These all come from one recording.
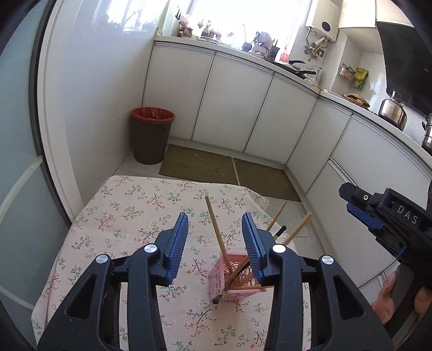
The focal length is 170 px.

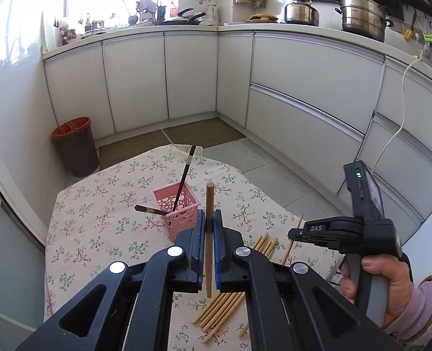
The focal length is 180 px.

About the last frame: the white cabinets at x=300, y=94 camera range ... 74 centimeters
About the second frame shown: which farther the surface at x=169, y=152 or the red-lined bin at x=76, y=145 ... The red-lined bin at x=76, y=145
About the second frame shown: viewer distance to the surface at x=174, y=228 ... 35 centimeters
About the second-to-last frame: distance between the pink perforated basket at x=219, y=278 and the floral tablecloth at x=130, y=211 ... 28 centimeters
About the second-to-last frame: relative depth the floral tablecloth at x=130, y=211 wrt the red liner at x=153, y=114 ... -58 centimeters
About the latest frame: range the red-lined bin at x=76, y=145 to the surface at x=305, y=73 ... 120 centimeters
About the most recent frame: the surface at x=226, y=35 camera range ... 100 centimeters
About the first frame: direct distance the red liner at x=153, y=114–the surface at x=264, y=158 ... 91 centimeters
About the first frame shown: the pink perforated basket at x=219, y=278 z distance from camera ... 24 centimeters
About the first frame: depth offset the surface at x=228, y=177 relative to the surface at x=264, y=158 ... -21 centimeters
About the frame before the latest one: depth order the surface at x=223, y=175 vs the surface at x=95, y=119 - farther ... The surface at x=223, y=175
